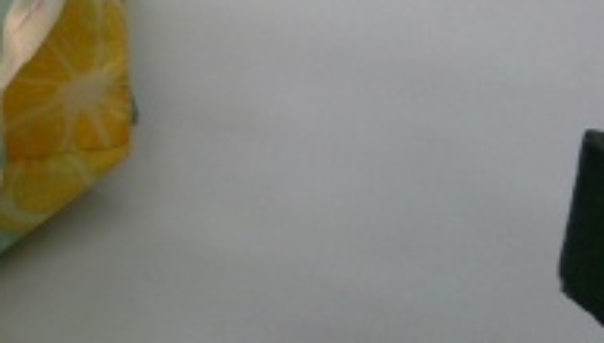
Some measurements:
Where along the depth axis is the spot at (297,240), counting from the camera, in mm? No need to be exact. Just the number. 153
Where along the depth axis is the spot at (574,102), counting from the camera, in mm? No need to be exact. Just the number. 187
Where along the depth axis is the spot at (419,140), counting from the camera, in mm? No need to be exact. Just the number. 172
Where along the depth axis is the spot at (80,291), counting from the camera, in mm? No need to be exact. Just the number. 138
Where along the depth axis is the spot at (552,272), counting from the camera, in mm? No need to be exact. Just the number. 161
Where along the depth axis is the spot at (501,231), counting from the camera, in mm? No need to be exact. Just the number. 164
